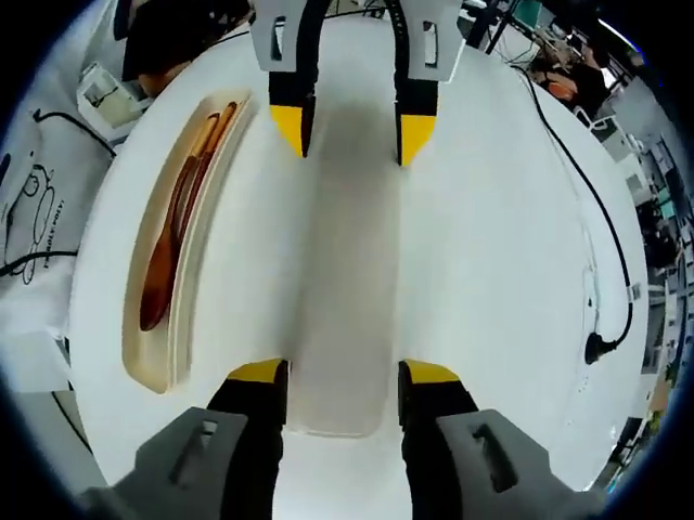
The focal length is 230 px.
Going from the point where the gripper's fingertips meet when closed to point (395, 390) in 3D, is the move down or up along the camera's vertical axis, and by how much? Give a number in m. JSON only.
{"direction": "down", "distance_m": 0.024}

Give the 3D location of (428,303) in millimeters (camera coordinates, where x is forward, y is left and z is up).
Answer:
(132, -52, -28)

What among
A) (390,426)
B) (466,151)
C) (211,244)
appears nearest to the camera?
(390,426)

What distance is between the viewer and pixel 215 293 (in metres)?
0.128

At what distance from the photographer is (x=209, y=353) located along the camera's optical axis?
4.68 inches

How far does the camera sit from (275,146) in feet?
0.509

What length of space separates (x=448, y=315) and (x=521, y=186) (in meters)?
0.149

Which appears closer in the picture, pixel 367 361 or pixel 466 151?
pixel 367 361

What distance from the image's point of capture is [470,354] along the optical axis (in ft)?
0.411

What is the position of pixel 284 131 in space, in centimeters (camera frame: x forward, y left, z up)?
(12.4, 3.7, 8.0)

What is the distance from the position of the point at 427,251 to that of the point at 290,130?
116 mm

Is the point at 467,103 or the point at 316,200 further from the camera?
the point at 467,103

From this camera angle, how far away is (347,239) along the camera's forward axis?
140 millimetres

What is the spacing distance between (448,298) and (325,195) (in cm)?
10.4

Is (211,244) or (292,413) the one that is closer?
(292,413)

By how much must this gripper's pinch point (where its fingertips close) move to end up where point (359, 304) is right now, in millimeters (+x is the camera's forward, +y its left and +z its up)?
(3, 3, 29)

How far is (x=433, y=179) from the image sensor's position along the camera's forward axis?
154 millimetres

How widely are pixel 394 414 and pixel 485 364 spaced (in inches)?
2.79

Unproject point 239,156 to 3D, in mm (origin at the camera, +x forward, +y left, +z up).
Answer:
(152, 82, 80)

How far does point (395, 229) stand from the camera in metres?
0.143

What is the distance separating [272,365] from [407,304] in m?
0.083

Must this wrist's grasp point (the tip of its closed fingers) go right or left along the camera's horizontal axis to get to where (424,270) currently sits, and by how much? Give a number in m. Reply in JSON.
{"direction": "right", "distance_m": 0.039}

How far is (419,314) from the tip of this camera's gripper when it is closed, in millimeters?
40

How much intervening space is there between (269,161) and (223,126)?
0.202ft

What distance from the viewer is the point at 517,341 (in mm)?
127

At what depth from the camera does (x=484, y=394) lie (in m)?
0.118

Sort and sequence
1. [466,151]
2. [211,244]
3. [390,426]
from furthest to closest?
[466,151] > [211,244] > [390,426]
